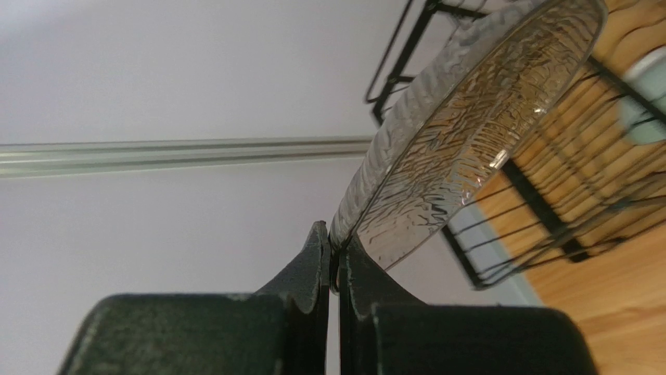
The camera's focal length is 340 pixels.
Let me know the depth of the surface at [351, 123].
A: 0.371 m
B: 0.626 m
B
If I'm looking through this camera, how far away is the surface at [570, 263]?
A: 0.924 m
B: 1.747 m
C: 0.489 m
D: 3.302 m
C
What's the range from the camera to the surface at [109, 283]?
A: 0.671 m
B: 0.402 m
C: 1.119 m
B
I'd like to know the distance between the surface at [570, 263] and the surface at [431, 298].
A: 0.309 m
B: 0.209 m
B
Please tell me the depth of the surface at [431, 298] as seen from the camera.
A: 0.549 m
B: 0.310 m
A
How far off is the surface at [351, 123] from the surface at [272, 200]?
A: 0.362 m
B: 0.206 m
B
